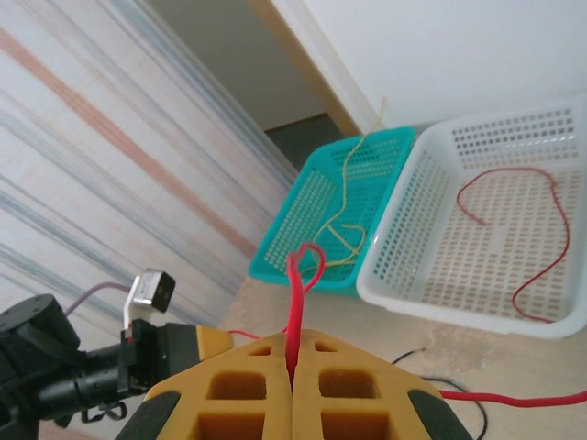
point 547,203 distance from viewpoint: 0.517 metres.
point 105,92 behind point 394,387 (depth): 0.676 metres.
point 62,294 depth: 0.689 metres.
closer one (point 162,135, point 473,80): Point 473,80.
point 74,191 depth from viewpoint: 0.703 metres.
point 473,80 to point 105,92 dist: 0.719 metres.
